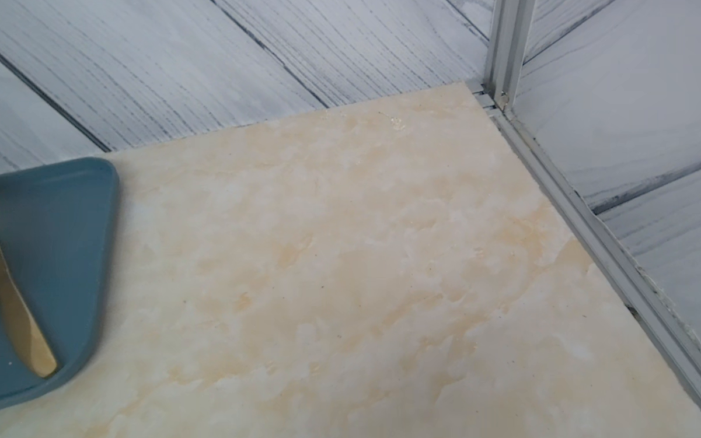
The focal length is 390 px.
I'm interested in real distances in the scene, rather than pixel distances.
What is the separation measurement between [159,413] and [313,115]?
0.935 feet

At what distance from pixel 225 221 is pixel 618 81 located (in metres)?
0.348

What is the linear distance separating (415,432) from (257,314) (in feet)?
0.431

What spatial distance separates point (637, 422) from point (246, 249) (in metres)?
0.286

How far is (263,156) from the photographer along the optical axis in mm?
391

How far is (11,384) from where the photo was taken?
10.61 inches

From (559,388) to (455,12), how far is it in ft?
1.238

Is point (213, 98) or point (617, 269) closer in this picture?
point (617, 269)

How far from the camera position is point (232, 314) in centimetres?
28.4

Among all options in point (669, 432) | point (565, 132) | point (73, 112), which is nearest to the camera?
point (669, 432)

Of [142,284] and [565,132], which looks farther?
[565,132]

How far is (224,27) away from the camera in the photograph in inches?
16.17

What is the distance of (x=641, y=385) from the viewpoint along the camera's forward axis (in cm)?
21.3

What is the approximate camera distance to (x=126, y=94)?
0.432 metres

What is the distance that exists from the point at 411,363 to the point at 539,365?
81mm

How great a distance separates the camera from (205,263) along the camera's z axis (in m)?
0.315

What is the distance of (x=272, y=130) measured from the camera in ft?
1.364

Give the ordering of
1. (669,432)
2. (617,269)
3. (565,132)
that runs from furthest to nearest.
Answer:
(565,132)
(617,269)
(669,432)

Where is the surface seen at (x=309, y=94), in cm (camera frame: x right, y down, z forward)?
(-4.3, -12.9, 46.3)

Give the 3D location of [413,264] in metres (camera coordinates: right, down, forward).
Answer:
(0.049, 0.033, 0.291)

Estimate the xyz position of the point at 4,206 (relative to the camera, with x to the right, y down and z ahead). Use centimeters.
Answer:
(-29.7, -0.8, 38.5)

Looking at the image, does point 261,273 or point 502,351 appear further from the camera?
point 261,273

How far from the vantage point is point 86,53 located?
0.406 m
